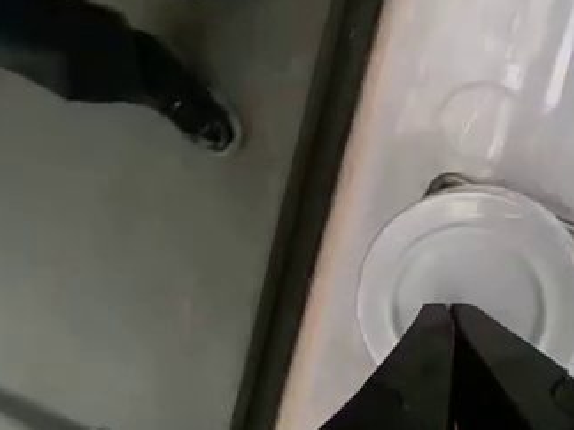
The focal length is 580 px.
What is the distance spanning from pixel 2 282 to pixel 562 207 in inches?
58.90

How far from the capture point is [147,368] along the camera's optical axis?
1.294 m

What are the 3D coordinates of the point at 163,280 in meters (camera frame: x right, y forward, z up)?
(-0.246, 1.263, -0.137)

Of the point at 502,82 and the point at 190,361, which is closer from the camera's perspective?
the point at 502,82

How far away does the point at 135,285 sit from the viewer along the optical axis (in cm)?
129.7

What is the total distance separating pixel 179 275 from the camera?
1244mm

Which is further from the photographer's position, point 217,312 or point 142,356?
point 142,356

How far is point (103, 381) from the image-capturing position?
4.432 ft

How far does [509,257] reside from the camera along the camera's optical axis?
10.6cm

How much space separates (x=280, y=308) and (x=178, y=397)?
1.100 m

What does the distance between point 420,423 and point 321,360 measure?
0.585 ft

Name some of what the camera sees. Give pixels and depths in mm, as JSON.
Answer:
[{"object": "white lid", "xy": [472, 271], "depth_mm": 108}]

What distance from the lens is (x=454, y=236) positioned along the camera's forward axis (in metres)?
0.109

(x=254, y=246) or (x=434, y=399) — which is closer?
(x=434, y=399)

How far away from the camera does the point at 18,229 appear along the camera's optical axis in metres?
1.444

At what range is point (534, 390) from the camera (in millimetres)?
66

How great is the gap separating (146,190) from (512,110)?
1134 mm

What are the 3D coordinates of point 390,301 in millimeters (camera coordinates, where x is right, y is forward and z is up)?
(21, 112, -17)
